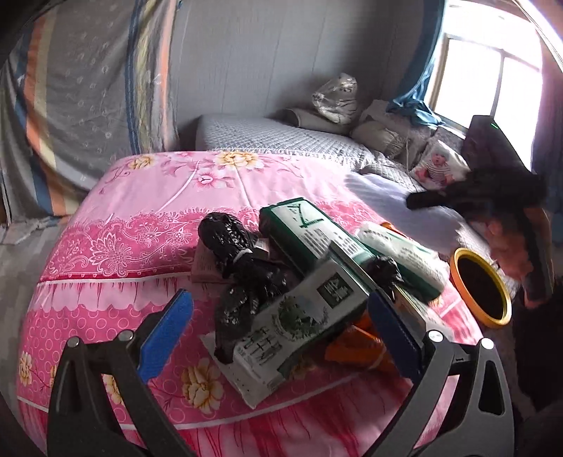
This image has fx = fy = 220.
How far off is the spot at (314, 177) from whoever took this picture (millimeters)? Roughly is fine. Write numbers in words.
five hundred twenty-nine millimetres
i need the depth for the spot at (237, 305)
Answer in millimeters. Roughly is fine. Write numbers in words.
one hundred eighty-seven millimetres
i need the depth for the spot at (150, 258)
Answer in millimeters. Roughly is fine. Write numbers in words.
two hundred fifty-three millimetres
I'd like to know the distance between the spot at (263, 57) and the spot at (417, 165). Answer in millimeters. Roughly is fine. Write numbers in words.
one thousand five hundred thirty millimetres
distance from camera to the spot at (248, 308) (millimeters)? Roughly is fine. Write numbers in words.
one hundred eighty-six millimetres
